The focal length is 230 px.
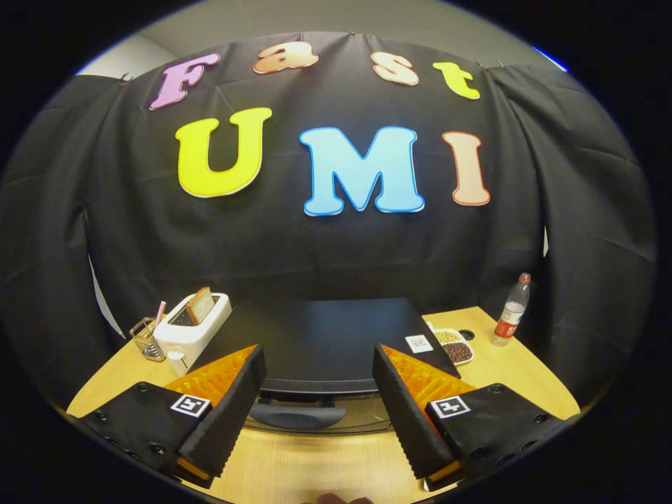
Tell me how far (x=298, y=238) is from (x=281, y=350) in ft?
1.295

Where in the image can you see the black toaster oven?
(323,343)

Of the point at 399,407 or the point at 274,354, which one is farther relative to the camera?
the point at 274,354

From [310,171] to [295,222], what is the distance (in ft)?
0.538

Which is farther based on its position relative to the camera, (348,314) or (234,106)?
(234,106)

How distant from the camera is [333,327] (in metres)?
0.329

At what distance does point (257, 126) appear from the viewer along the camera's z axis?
1.697ft

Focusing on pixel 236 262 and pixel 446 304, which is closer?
pixel 236 262

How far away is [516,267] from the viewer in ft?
2.274

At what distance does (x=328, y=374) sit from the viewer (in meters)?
0.221

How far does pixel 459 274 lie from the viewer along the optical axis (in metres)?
0.702

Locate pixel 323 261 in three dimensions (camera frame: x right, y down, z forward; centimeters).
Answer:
(-3.4, 3.0, 63.1)

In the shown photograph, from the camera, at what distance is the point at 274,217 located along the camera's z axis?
1.927ft

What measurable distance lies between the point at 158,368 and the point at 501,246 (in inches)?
45.49

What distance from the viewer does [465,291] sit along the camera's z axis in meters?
0.721

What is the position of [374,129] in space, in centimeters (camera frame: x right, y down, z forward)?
(11.6, -41.5, 56.4)

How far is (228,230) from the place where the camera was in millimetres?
577

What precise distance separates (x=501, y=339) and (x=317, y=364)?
52.8 centimetres

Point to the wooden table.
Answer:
[305,470]
